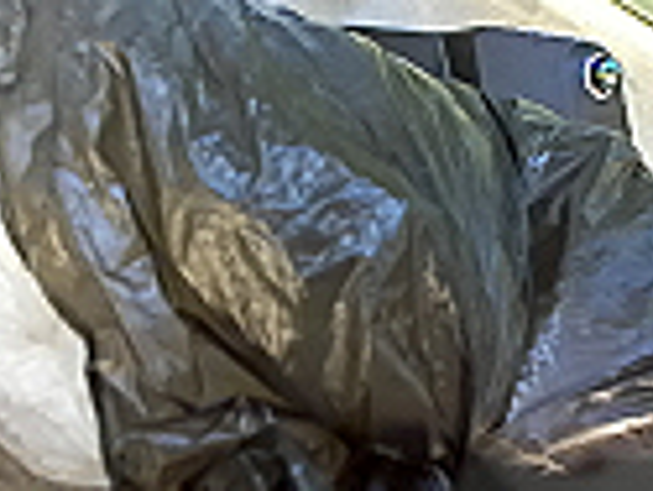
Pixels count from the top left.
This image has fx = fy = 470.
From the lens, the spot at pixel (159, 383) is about 12.4cm away.
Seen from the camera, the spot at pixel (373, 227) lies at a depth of 12.1cm.
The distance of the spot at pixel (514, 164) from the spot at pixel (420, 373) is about 7.6cm.
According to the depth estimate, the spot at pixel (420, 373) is 12.0cm from the camera.
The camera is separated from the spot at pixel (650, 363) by 12.4cm.
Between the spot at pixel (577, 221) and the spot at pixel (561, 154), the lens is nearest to the spot at pixel (577, 221).
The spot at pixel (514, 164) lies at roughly 15.1cm from the camera.
